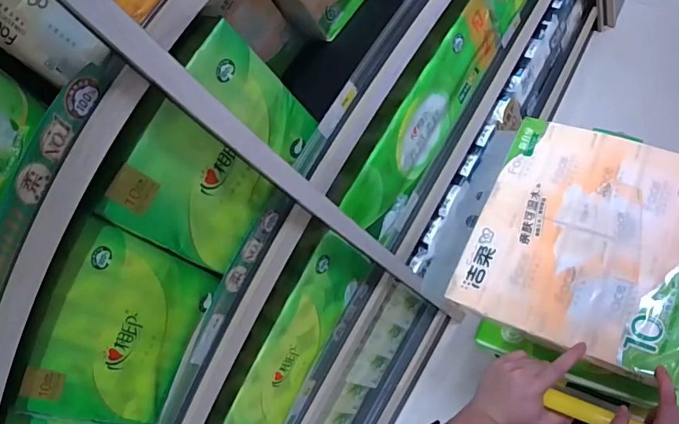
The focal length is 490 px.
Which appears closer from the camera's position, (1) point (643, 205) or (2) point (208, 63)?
(1) point (643, 205)

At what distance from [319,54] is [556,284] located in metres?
0.636

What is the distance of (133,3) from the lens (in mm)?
477

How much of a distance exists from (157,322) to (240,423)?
34.6 centimetres

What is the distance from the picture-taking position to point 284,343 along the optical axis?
89.9 cm

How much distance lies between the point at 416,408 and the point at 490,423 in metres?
0.911

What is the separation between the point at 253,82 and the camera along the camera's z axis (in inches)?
25.08

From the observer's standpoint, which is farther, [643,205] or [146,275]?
[146,275]

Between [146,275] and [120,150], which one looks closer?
[120,150]

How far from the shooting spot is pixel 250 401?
0.875 metres

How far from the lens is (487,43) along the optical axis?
3.560ft

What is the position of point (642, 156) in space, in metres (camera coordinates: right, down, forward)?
(0.373, -0.073, 0.518)

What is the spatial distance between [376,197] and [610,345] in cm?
57.9

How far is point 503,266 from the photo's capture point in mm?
567

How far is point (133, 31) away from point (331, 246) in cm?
58.3

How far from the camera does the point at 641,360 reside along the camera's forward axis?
0.434 m

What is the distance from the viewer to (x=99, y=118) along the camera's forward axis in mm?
468

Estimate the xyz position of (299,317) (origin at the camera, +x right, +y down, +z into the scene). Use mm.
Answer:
(-80, 198, 914)

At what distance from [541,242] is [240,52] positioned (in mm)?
448

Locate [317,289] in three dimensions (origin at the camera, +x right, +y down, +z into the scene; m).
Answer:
(-0.045, 0.148, 0.929)

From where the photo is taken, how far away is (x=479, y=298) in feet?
1.862
